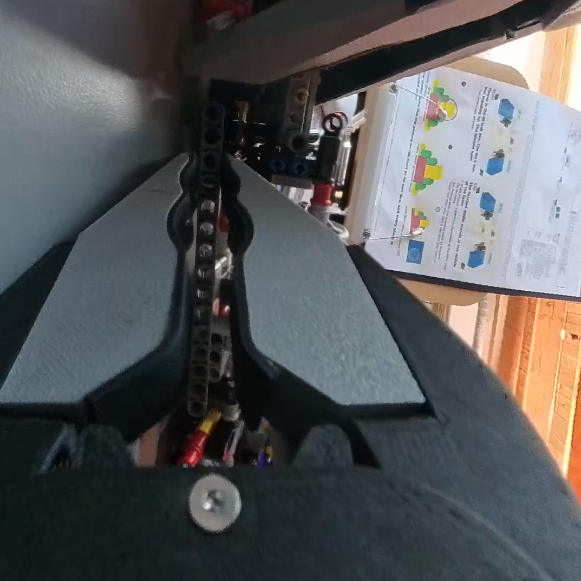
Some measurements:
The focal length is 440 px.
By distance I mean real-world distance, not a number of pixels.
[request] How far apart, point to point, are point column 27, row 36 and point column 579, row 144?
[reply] 32.9 inches
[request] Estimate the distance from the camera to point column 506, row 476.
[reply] 2.7 inches
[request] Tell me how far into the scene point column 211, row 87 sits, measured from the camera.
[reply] 5.7 inches
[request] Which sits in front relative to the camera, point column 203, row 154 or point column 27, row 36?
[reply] point column 27, row 36
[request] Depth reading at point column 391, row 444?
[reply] 2.7 inches
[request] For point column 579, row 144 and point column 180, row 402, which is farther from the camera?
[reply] point column 579, row 144
